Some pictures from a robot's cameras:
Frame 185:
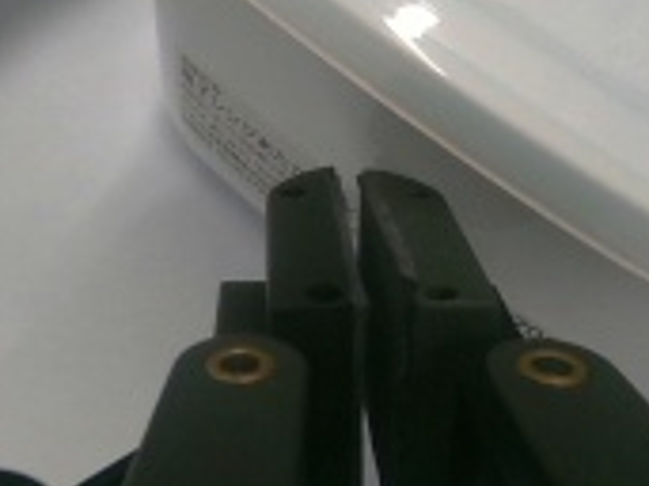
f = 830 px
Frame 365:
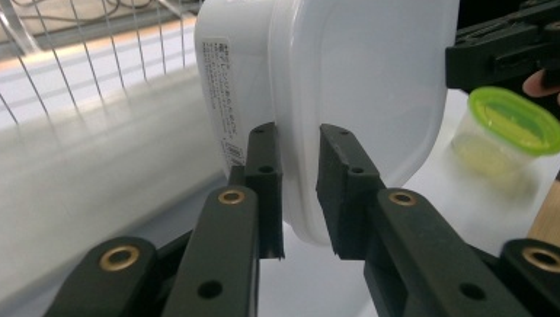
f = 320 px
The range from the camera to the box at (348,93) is 15.3 cm.
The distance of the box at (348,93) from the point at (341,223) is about 8.6 cm.
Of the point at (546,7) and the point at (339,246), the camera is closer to the point at (339,246).
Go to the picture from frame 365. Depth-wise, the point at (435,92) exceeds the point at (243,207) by 12.4 cm.
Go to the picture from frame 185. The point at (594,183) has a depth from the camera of 8.6 cm.
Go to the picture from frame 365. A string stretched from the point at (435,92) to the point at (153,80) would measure 29.1 cm.
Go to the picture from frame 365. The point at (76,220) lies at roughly 23.5 cm from the camera.
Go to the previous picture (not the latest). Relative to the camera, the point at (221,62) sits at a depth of 11.5 cm.
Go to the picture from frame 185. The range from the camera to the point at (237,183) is 14.6 cm.
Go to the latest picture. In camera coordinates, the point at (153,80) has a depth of 35.4 cm.
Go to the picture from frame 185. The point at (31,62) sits 15.6 cm from the camera.
